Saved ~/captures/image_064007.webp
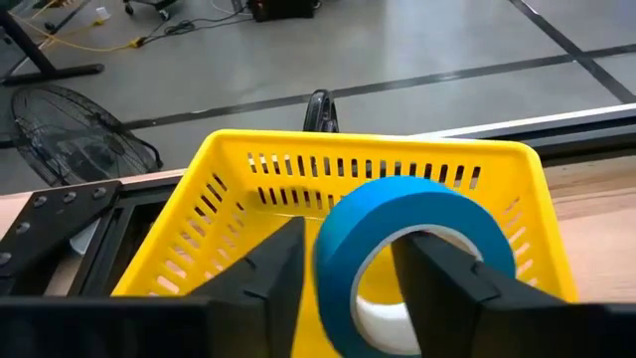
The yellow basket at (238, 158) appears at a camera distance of 18 centimetres.
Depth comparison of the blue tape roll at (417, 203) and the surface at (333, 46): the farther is the surface at (333, 46).
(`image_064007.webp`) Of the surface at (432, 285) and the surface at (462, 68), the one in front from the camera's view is the surface at (432, 285).
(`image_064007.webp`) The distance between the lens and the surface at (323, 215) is 19 centimetres.
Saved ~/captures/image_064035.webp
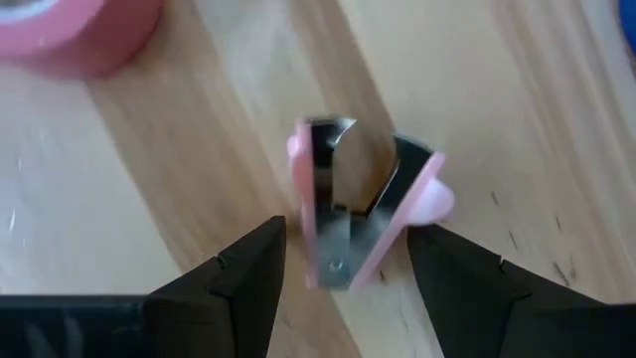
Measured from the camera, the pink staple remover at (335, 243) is 10 centimetres away.
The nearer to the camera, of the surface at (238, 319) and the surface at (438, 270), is the surface at (238, 319).
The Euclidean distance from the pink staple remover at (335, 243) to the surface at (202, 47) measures 8 centimetres.
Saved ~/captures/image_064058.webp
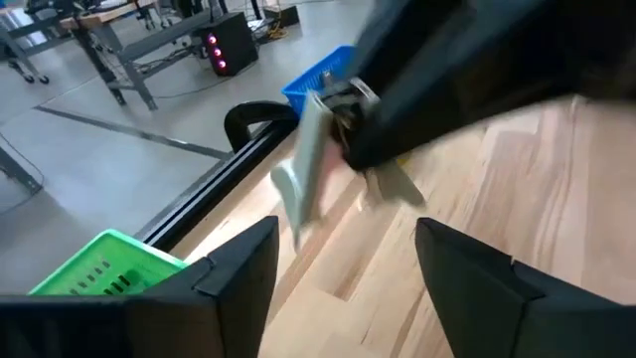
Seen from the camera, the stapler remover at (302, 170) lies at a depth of 10 centimetres.
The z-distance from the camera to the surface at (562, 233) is 24 centimetres.
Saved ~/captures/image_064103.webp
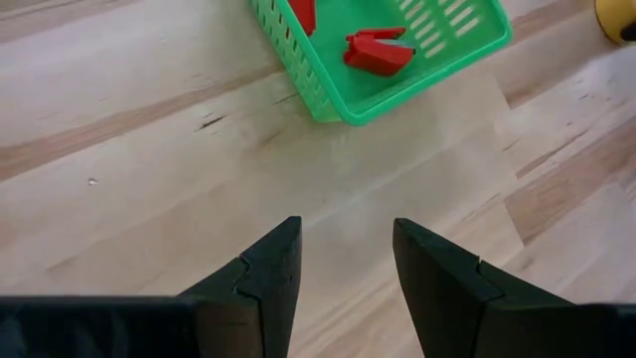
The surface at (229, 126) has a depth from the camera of 17 centimetres.
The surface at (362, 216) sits 19 centimetres from the camera.
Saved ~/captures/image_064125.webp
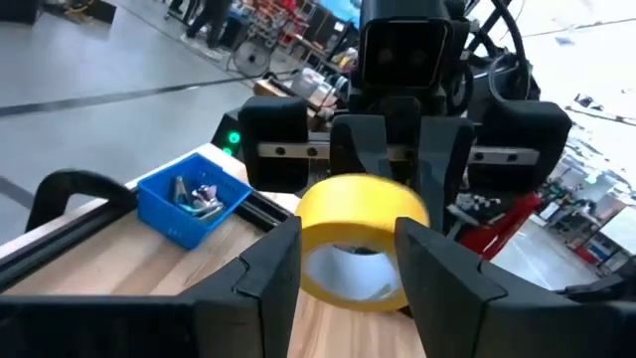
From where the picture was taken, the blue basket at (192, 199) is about 50 centimetres away.
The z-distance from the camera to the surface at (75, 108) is 207 centimetres.
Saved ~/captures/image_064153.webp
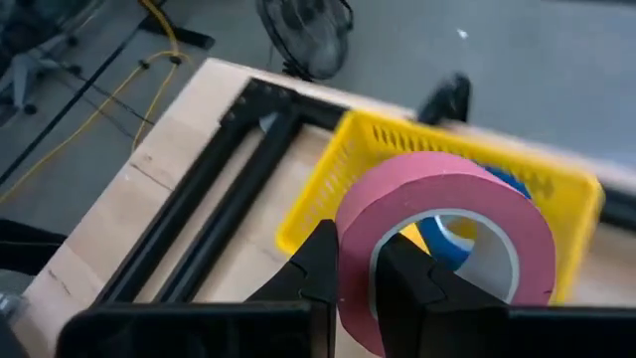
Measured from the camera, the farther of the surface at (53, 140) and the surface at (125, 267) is the surface at (53, 140).
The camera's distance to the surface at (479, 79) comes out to 126 centimetres.
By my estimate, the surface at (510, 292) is 10 centimetres from the camera.
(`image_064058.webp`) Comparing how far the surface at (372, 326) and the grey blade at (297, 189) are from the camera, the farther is the surface at (372, 326).
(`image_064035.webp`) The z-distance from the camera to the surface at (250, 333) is 7 centimetres.
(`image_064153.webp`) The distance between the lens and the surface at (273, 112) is 31 centimetres.
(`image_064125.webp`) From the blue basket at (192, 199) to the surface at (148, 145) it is 198 centimetres.
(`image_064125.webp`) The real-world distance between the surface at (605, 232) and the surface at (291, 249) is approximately 577 centimetres.
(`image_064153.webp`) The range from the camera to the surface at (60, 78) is 231 centimetres.
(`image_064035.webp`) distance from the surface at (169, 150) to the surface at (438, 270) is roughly 9 centimetres
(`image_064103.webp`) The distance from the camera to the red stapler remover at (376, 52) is 19 centimetres.
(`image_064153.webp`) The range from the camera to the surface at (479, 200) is 9 centimetres.
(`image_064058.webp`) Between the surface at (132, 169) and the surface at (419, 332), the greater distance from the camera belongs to the surface at (132, 169).
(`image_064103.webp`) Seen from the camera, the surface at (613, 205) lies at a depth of 26 centimetres.
